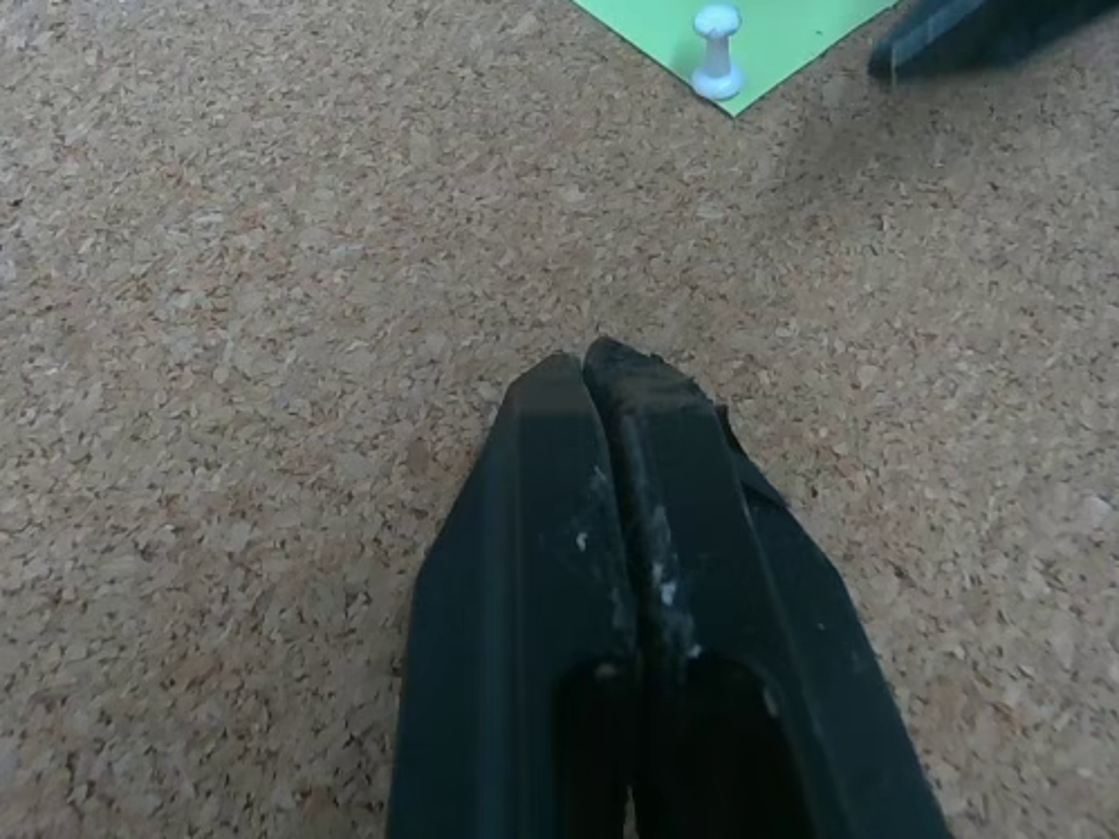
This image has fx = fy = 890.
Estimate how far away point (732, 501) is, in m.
0.067
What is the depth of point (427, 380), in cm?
10.8
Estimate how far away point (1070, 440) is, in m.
0.104
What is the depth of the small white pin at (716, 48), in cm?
12.8
